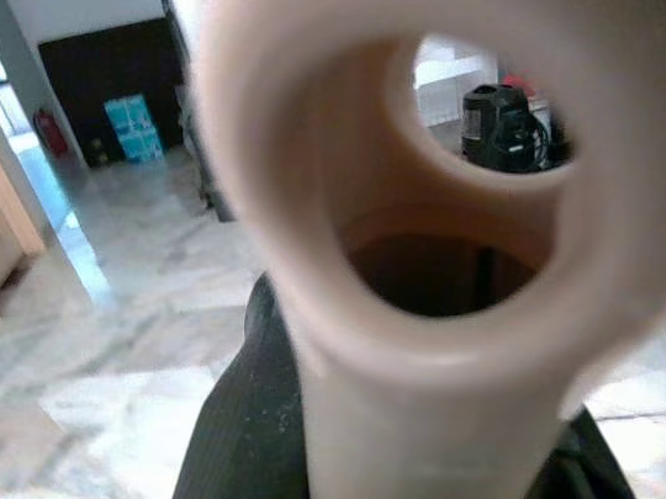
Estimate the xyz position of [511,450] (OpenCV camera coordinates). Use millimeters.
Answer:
(20, 22, 54)

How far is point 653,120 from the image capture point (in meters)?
0.05

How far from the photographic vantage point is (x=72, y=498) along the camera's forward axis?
1.05m

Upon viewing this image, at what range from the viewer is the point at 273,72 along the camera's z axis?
48mm

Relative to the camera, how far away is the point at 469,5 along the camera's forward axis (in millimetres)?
47

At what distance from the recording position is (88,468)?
1118 millimetres

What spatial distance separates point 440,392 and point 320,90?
0.107ft

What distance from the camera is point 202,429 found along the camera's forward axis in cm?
6.5

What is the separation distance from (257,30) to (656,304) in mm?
48

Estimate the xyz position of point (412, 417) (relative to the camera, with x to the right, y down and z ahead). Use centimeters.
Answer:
(0.8, 1.7, 5.1)

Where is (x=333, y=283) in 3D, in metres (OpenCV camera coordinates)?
(0.000, 0.004, 0.053)

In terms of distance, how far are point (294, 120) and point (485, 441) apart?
0.04 m

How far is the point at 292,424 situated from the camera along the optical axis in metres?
0.06

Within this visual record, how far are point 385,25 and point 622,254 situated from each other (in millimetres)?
32

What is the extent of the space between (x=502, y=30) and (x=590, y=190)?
0.71 inches

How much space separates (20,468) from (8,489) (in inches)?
2.25

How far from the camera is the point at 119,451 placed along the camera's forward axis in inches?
45.04

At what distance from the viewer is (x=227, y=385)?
7.2 cm
